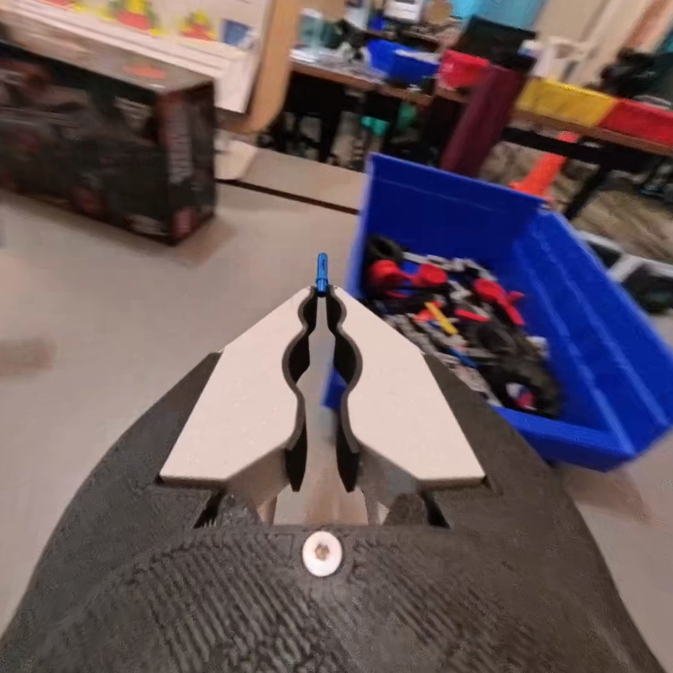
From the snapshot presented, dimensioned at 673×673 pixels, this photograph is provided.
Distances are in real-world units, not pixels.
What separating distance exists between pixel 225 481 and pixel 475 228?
1.424 ft

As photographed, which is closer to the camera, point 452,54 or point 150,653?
point 150,653

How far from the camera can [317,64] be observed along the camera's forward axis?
4.406ft

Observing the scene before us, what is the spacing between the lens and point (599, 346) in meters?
0.27

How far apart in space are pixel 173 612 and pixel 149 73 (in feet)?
1.21

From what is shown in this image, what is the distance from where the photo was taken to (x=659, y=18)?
4.52 metres

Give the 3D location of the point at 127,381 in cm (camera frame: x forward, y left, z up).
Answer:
(23.0, 14.6, -3.1)

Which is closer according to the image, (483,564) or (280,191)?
(483,564)

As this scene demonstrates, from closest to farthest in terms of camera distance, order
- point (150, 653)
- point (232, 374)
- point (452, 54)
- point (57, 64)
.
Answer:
1. point (150, 653)
2. point (232, 374)
3. point (57, 64)
4. point (452, 54)

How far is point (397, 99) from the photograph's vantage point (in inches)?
56.90

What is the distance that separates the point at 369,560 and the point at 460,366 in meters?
0.25

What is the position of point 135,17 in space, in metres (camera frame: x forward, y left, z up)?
(0.340, 0.221, 0.350)

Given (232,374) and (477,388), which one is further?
(477,388)

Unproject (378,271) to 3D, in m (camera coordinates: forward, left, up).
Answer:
(0.350, -0.043, 0.069)

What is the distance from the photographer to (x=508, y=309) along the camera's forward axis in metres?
0.37

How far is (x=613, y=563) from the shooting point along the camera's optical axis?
231mm

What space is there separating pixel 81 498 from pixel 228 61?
1.482 feet

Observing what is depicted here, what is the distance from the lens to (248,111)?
37.3 centimetres

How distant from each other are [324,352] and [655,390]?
0.744 feet

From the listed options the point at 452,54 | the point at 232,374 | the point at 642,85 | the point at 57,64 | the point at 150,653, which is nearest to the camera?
the point at 150,653

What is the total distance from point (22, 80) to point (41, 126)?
3.4 cm

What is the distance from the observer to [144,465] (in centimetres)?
6.5

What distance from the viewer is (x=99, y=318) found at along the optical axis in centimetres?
25.9
